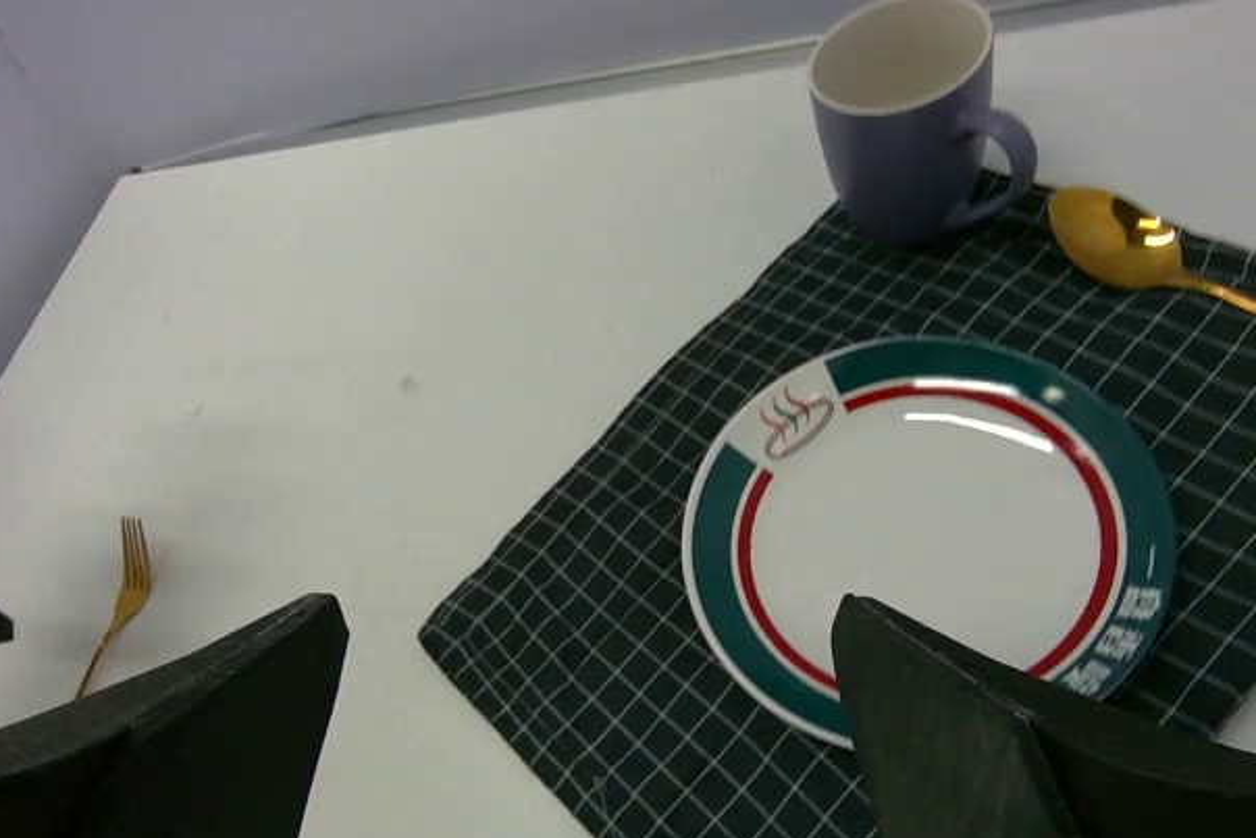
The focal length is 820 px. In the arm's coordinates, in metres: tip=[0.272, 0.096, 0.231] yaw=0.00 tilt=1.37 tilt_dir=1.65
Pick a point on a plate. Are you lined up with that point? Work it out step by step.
Plate: at (924, 520)
Going straight down, the gripper lands at: (798, 795)
Gap right in the image: about 0.070 m
Gap up in the image: about 0.114 m
Image right, in the arm's axes = (cos(yaw), sin(yaw)) = (cos(0.00), sin(0.00)) = (1.000, 0.000)
Image up, in the arm's axes = (-sin(yaw), cos(yaw)) = (0.000, 1.000)
Move = gap right * image right + gap up * image up = 0.070 * (1.000, 0.000) + 0.114 * (0.000, 1.000) = (0.070, 0.114) m
Goal = tip + move = (0.272, 0.096) + (0.070, 0.114) = (0.342, 0.210) m
Length of the move = sqrt(0.070^2 + 0.114^2) = 0.134 m
Lined up (within 0.02 m)? 0.134 >= 0.02, so no
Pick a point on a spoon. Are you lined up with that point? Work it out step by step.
Spoon: at (1121, 233)
Going straight down, the gripper lands at: (798, 795)
Gap right in the image: about 0.183 m
Gap up in the image: about 0.239 m
Image right, in the arm's axes = (cos(yaw), sin(yaw)) = (cos(0.00), sin(0.00)) = (1.000, 0.000)
Image up, in the arm's axes = (-sin(yaw), cos(yaw)) = (0.000, 1.000)
Move = gap right * image right + gap up * image up = 0.183 * (1.000, 0.000) + 0.239 * (0.000, 1.000) = (0.183, 0.239) m
Goal = tip + move = (0.272, 0.096) + (0.183, 0.239) = (0.455, 0.335) m
Length of the move = sqrt(0.183^2 + 0.239^2) = 0.301 m
Lined up (within 0.02 m)? 0.301 >= 0.02, so no
